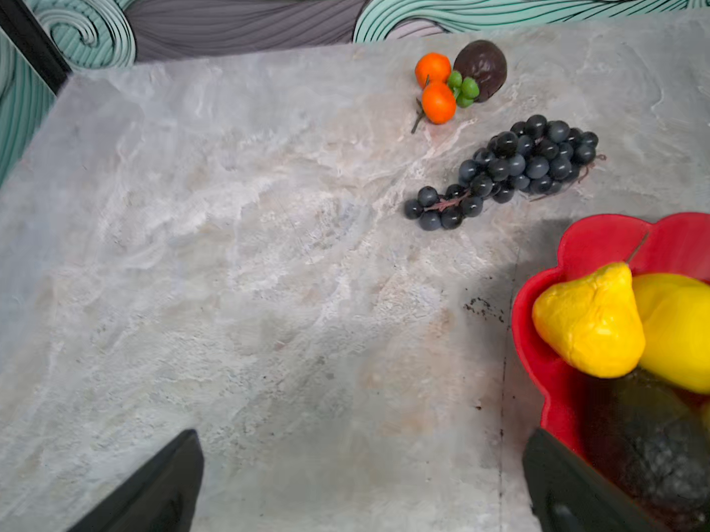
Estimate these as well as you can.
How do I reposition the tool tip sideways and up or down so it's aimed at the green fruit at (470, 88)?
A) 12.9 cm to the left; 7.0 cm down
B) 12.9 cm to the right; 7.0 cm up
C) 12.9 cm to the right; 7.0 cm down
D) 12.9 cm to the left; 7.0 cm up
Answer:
B
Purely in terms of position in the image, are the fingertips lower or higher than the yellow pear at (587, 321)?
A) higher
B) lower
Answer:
B
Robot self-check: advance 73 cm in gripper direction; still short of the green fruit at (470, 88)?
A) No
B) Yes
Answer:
A
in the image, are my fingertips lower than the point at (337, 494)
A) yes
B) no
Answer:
B
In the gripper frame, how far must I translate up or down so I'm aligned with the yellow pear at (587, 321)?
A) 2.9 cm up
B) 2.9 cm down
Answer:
B
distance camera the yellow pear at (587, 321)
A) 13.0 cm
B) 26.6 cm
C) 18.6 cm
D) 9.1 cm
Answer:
C
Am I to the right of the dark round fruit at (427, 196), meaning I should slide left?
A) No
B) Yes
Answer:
A
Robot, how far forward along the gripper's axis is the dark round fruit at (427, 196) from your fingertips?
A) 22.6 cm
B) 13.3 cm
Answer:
A
